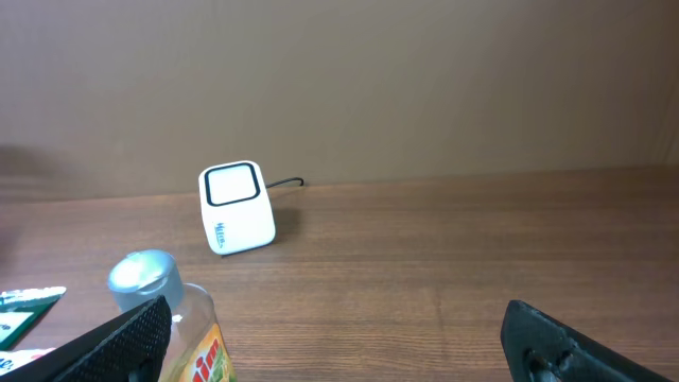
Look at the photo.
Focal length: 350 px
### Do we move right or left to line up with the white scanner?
left

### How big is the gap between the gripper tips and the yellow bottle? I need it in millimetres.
118

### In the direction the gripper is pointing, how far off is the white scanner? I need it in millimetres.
325

